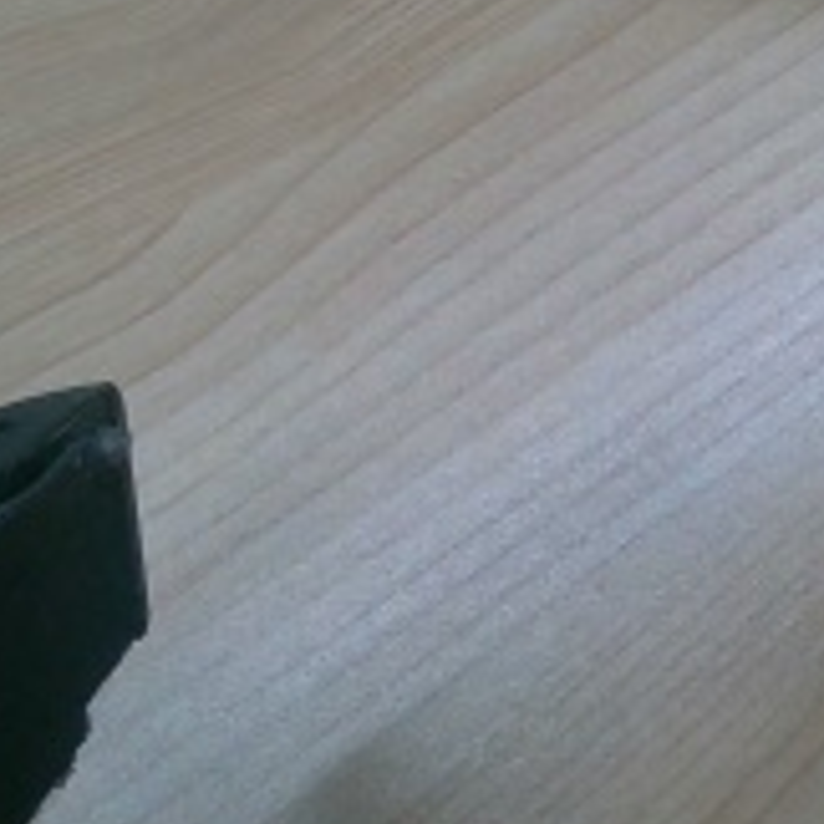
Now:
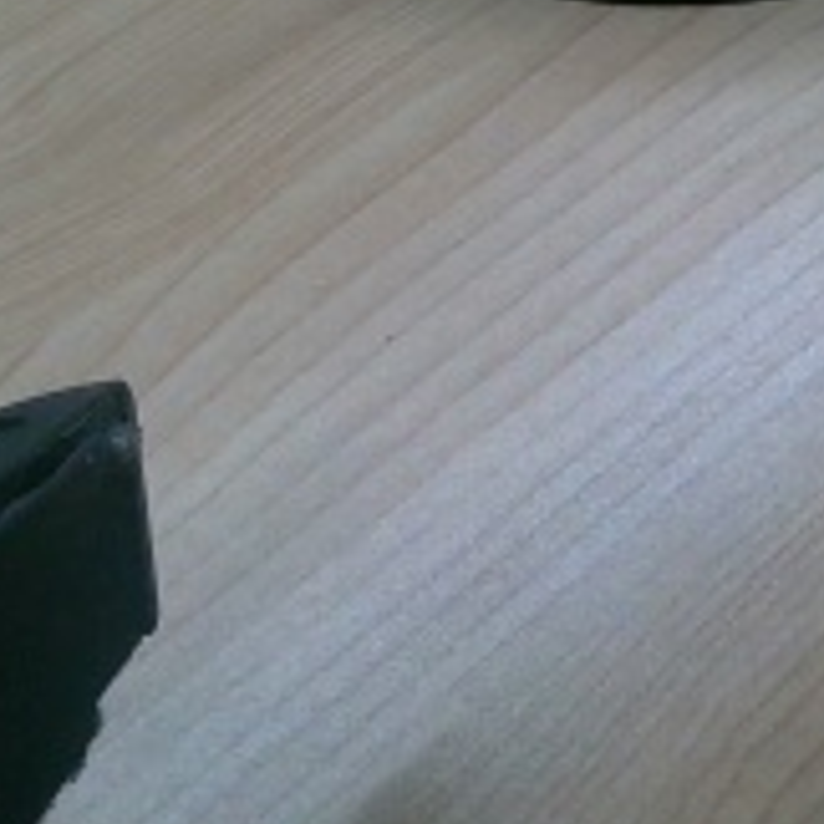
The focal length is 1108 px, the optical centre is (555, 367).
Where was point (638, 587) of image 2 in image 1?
[777, 492]
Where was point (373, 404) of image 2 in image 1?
[512, 296]
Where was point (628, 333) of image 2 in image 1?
[772, 244]
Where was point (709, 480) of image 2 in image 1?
out of view
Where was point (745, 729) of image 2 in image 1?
out of view
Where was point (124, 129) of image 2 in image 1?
[266, 16]
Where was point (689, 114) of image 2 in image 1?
out of view
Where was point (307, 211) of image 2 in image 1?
[449, 105]
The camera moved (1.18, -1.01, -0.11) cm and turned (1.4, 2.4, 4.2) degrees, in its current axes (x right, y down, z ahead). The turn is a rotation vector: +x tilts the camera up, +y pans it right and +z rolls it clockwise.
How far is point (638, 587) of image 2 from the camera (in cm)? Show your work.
In image 1: (777, 492)
Lens distortion: small
Corrected for the turn = (777, 492) rotated by (-1.4, -2.4, -4.2) degrees = (739, 504)
Disparity in x = 739 - 638 = 101 px
Pixels from centre = 739 - 555 = 184 px
Depth = (focal length * move right - pixels from centre * move ahead) / disparity = (1108 * 1.18 - 184 * (-0.11)) / 101 = (1307.44 - (-20.24)) / 101 = 1327.68 / 101 = 13.1 cm
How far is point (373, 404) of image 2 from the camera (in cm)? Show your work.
In image 1: (512, 296)
Lens distortion: small
Corrected for the turn = (512, 296) rotated by (-1.4, -2.4, -4.2) degrees = (461, 328)
Disparity in x = 461 - 373 = 88 px
Pixels from centre = 461 - 555 = -94 px
Depth = (focal length * move right - pixels from centre * move ahead) / disparity = (1108 * 1.18 - (-94) * (-0.11)) / 88 = (1307.44 - 10.34) / 88 = 1297.1 / 88 = 14.7 cm
